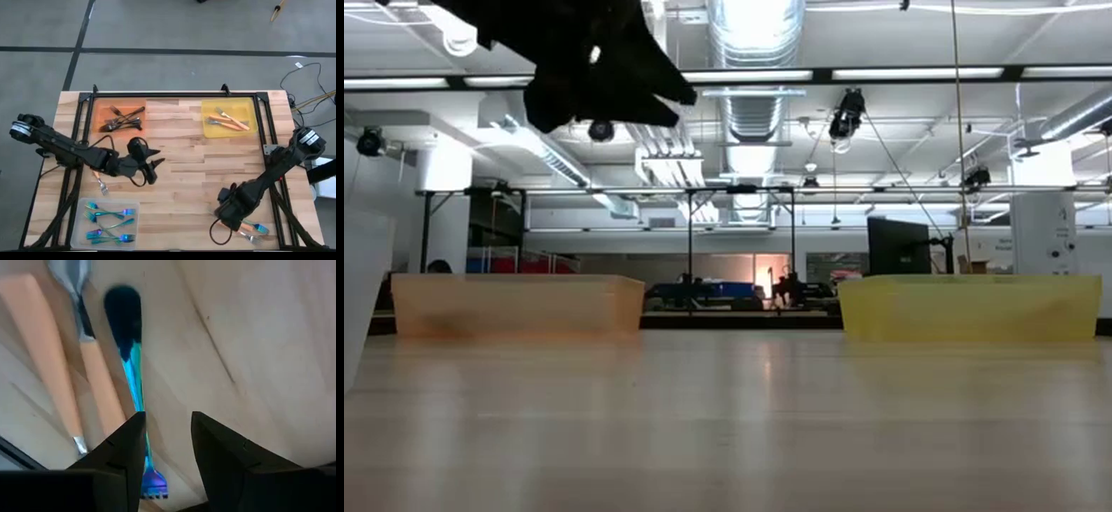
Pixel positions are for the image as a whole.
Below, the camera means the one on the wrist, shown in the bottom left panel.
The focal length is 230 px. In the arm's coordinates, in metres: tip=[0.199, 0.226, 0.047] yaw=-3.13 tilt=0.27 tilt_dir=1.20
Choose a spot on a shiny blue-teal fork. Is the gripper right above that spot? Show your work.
Shiny blue-teal fork: pixel (131, 371)
Going straight down, the gripper lands at: (177, 370)
Offset right in the picture ≈ -0.028 m
Offset up in the picture ≈ 0.004 m
Picture right, in the arm's axes = (cos(yaw), sin(yaw)) = (cos(-3.13), sin(-3.13)) = (-1.000, -0.012)
Picture up, in the arm's axes = (-sin(yaw), cos(yaw)) = (0.012, -1.000)
Move = offset right × picture right + offset up × picture up = -0.028 × (-1.000, -0.012) + 0.004 × (0.012, -1.000) = (0.028, -0.004) m
Target = tip + move = (0.199, 0.226) + (0.028, -0.004) = (0.227, 0.222) m
Distance to move = √(0.028² + (-0.004)²) = 0.028 m
Lined up (within 0.02 m)? 0.028 ≥ 0.02, so no
